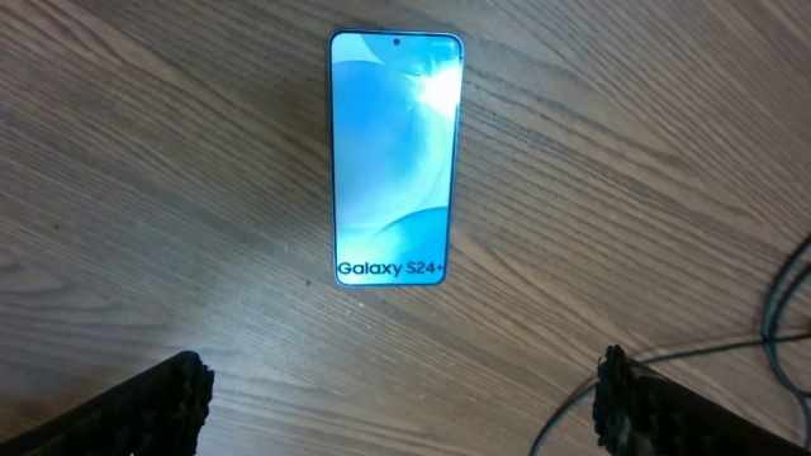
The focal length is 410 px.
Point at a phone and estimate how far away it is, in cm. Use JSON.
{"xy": [395, 69], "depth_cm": 23.2}
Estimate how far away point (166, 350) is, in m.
0.295
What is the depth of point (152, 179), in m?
0.251
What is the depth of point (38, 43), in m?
0.220
